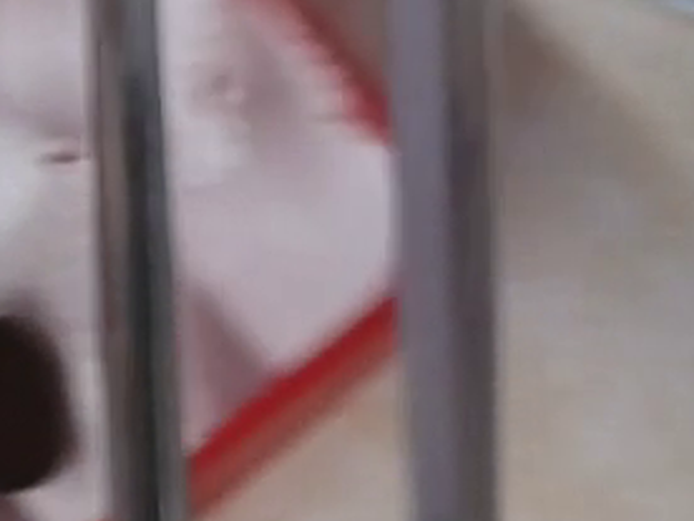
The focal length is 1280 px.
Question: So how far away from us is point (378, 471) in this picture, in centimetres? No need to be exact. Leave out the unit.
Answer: 25

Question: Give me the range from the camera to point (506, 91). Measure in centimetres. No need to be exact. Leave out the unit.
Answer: 25

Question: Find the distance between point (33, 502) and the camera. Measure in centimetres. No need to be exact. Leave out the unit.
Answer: 25

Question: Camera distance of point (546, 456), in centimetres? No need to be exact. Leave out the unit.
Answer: 24

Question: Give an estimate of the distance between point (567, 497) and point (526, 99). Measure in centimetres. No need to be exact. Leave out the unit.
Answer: 8

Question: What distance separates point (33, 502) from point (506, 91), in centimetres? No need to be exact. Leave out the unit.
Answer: 12

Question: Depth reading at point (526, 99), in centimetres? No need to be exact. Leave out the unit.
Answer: 25

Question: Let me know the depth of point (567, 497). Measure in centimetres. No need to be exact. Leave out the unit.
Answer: 24

